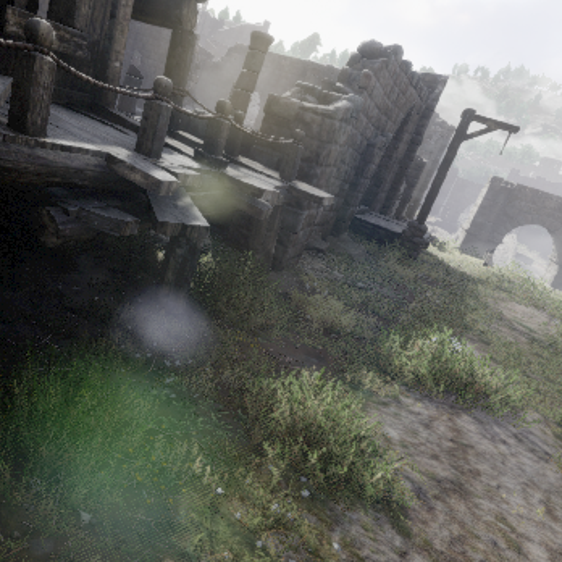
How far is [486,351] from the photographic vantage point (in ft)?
31.8

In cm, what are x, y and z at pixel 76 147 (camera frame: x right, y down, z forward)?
(-158, -103, 374)

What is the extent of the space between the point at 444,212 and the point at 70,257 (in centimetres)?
6394

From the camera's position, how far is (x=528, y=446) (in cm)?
658

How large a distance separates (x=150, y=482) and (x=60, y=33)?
512 centimetres

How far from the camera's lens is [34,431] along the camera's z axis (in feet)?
11.3

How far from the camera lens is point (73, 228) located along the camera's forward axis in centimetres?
391

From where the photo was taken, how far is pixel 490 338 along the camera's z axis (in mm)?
10336

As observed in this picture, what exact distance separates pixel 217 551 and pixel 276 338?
3.88m

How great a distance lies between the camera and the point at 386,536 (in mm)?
4062

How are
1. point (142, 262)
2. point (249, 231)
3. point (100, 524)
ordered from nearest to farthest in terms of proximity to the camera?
point (100, 524) < point (142, 262) < point (249, 231)

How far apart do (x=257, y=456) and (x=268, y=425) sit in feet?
1.59

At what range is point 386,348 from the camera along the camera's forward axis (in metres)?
7.83

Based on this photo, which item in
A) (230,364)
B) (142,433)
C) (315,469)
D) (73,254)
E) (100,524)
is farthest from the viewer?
(73,254)

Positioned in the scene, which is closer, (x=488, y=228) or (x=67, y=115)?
(x=67, y=115)

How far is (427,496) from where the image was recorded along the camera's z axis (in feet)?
15.7

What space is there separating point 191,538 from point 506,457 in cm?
395

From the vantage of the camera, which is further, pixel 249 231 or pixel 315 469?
pixel 249 231

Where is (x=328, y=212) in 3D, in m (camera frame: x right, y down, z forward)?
(1.17, -1.84, 13.98)

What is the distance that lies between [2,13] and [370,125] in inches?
418

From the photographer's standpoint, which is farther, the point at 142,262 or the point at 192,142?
the point at 192,142

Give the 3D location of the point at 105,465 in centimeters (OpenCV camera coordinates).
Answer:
(-130, 136, 374)

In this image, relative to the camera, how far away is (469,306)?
12.6 metres
